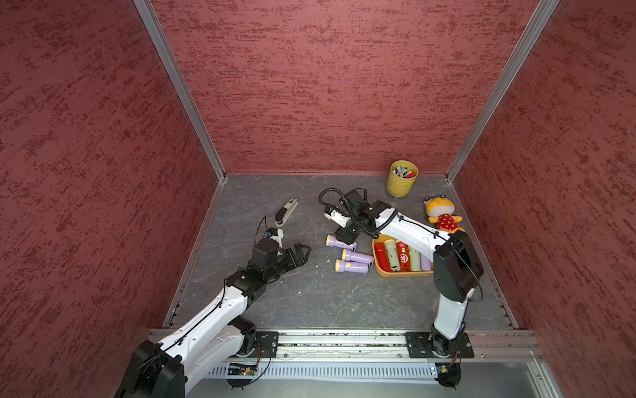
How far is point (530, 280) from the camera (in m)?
0.785
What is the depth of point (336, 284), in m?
0.882
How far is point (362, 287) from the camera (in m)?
0.873
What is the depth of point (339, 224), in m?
0.812
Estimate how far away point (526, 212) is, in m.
0.803
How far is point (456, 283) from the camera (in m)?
0.483
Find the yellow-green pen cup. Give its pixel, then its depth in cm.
(402, 176), 105.0 cm
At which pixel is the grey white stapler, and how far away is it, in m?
(291, 205), 1.067 m
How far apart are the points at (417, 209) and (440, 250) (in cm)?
64.3
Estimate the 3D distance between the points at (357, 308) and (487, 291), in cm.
48.1
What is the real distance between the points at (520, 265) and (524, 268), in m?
0.020
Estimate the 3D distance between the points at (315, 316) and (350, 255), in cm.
24.4
